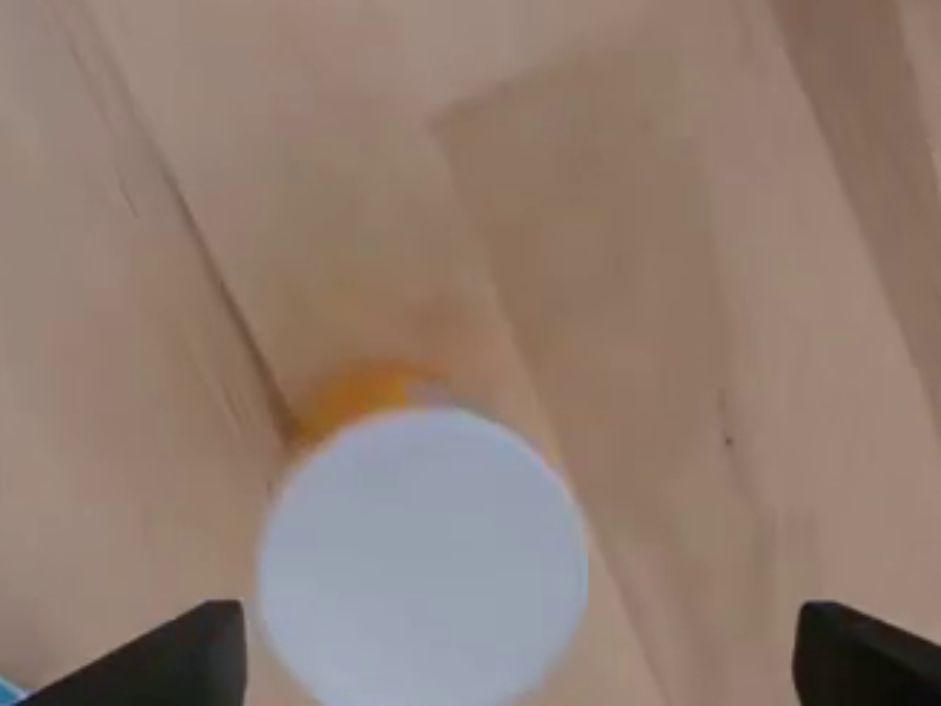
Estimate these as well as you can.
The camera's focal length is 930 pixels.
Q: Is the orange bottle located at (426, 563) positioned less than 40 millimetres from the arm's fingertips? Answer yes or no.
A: yes
